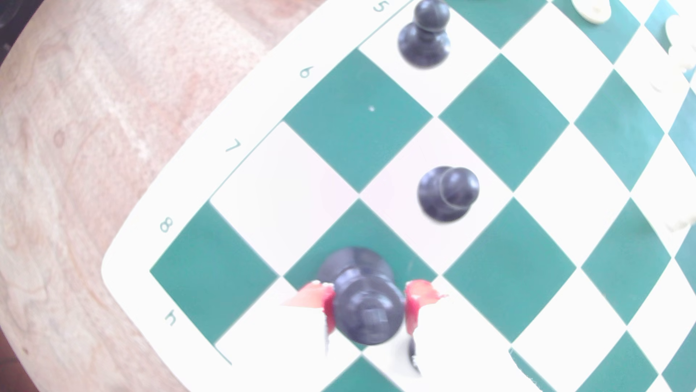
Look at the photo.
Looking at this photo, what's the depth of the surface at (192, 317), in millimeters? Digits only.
146
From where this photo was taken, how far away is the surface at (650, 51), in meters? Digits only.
0.148
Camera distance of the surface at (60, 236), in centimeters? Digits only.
14.9
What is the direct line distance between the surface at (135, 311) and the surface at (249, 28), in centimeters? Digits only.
11.6
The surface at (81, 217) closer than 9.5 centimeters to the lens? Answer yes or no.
no
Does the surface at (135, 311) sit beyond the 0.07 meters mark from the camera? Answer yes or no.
yes
